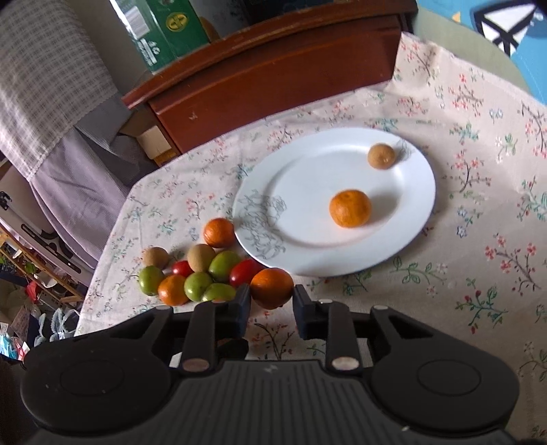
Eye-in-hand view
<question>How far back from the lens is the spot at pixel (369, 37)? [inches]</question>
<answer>About 11.1 inches.</answer>
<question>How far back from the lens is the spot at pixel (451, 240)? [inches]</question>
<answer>About 6.6 inches.</answer>
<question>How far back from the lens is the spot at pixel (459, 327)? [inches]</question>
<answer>About 5.0 inches.</answer>
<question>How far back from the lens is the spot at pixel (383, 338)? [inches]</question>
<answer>About 2.7 inches.</answer>
